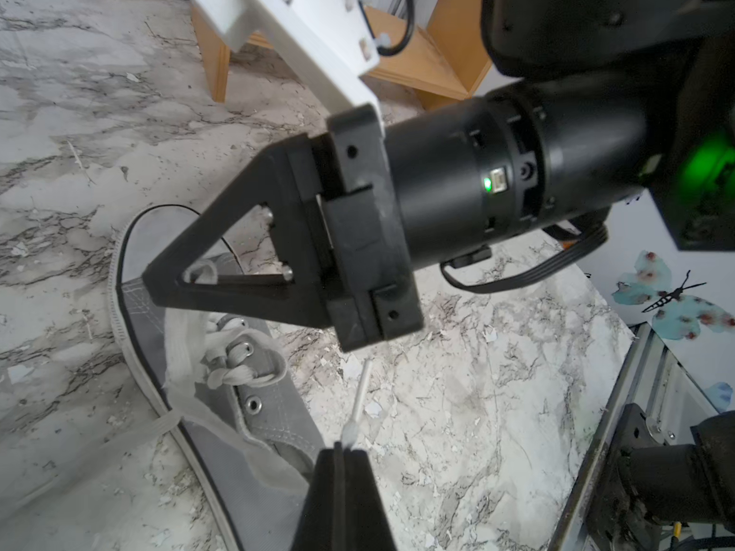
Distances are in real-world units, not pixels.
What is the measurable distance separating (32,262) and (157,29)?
30.5 centimetres

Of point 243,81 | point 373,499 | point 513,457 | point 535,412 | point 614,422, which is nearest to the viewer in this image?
point 373,499

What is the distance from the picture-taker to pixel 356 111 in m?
0.087

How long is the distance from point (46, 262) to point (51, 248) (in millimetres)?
11

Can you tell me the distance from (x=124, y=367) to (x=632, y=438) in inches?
20.69

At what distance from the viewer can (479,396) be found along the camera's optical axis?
33.3cm

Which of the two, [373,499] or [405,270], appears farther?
[405,270]

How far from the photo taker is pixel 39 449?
15.7 cm

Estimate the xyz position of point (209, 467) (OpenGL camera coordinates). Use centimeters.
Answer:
(-9.0, -10.2, -17.2)

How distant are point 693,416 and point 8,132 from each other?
853mm

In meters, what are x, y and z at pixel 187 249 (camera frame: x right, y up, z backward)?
(-0.070, 0.009, -0.117)

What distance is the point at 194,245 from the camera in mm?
117

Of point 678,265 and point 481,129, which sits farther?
point 678,265

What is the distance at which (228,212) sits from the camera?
0.110m

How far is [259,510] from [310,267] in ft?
0.478

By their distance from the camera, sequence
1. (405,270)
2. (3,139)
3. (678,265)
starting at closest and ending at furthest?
(405,270) → (3,139) → (678,265)

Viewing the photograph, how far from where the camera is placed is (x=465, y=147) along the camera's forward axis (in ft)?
0.357

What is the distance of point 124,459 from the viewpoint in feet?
0.570

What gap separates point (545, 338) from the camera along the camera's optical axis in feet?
1.423

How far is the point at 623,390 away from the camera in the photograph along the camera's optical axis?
461 mm

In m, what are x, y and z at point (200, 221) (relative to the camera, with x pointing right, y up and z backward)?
(-0.062, 0.018, -0.113)

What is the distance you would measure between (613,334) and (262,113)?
0.583m
